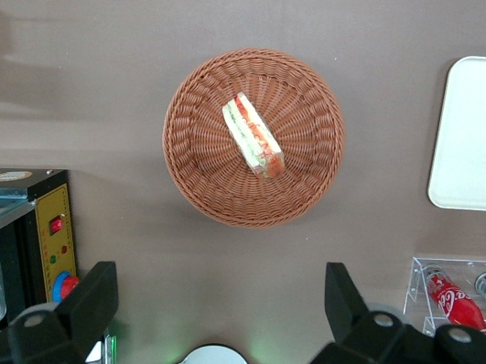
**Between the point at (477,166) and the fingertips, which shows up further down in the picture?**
In the picture, the fingertips appear further down.

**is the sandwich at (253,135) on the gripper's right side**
Yes

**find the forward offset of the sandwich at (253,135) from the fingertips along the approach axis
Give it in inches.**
Along the gripper's pointing direction, the sandwich at (253,135) lies ahead of the fingertips by 14.6 inches.

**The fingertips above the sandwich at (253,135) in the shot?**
No.

